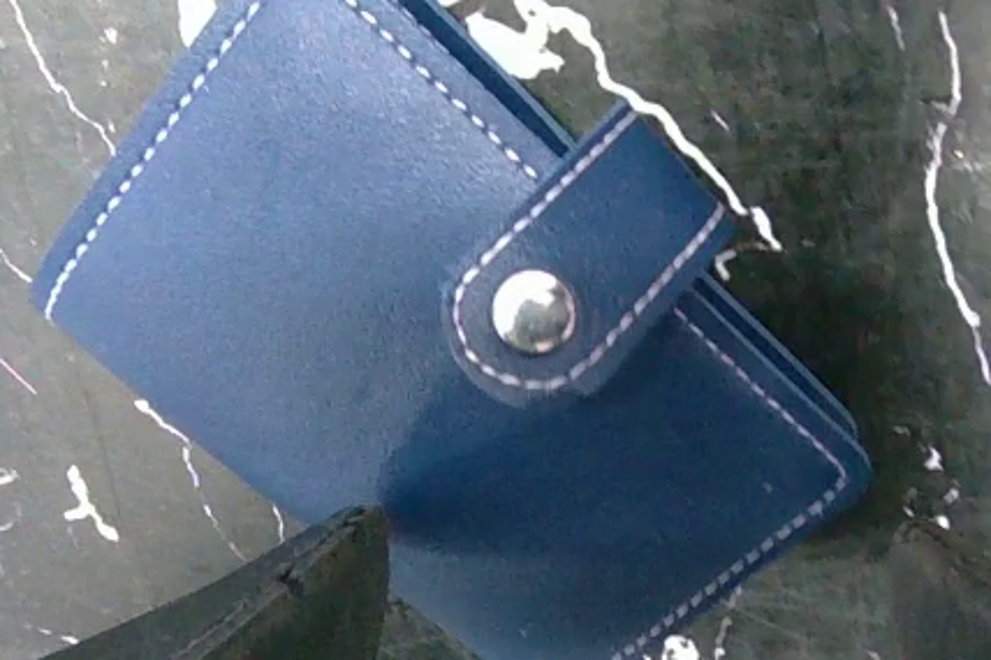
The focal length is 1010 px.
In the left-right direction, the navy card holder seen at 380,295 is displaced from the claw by 3 centimeters to the left.
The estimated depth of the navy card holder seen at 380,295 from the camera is 13 centimeters.
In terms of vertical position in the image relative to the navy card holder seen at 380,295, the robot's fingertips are further down.
